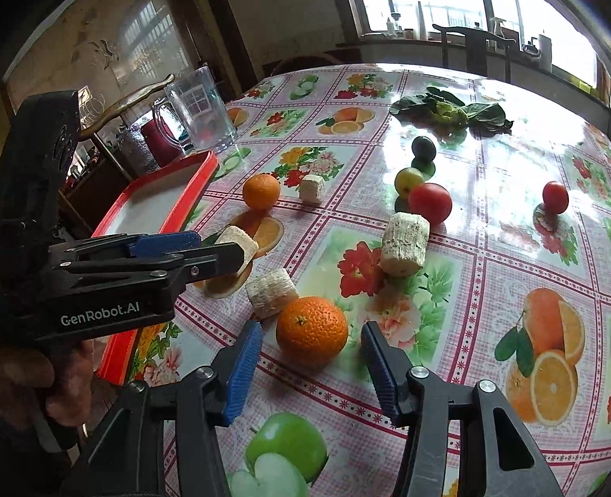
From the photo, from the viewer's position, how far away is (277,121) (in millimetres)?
378

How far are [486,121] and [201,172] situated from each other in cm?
37.5

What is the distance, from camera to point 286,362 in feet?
0.414

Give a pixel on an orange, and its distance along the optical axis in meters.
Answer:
(311, 330), 0.105 meters

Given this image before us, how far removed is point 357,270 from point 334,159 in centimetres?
14.6

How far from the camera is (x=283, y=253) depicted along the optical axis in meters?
0.180

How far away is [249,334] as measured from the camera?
0.350ft

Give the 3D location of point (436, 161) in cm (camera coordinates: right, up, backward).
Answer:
(13.3, 9.0, -21.0)

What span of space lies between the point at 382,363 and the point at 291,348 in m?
0.045

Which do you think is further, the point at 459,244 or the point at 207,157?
the point at 207,157

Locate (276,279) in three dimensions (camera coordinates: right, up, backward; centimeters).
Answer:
(-1.7, -1.8, -13.7)

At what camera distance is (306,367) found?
0.122 metres

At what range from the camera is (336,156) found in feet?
0.831

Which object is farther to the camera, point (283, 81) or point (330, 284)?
point (283, 81)

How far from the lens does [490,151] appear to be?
0.202 m

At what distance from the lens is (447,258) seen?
142 millimetres

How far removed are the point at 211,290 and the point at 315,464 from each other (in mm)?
140

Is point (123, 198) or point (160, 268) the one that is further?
point (123, 198)
